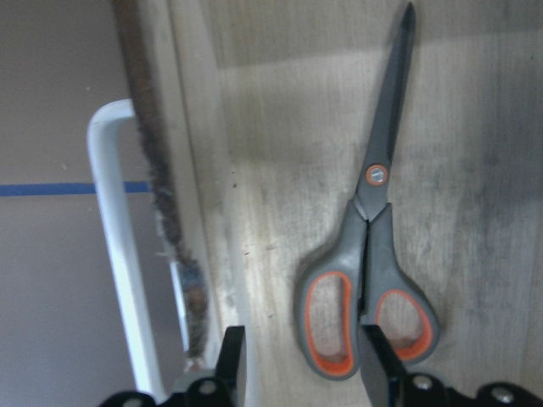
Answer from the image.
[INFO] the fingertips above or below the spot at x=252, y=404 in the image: above
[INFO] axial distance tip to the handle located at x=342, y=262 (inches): 2.0
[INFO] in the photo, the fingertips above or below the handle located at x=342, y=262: below
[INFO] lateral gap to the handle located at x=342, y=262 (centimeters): right by 2.4
